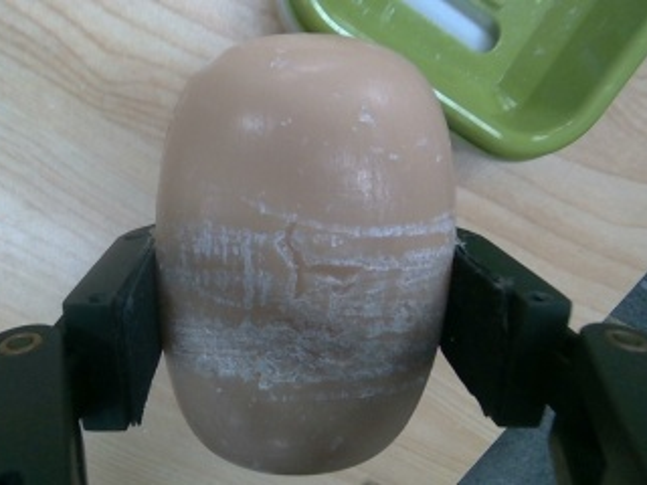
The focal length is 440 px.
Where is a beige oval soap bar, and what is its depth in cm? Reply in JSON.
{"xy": [306, 197], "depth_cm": 6.9}
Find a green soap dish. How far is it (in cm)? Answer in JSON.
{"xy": [526, 63], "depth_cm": 13.0}
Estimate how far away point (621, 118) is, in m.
0.149
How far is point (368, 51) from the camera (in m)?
0.073
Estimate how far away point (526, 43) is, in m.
0.132
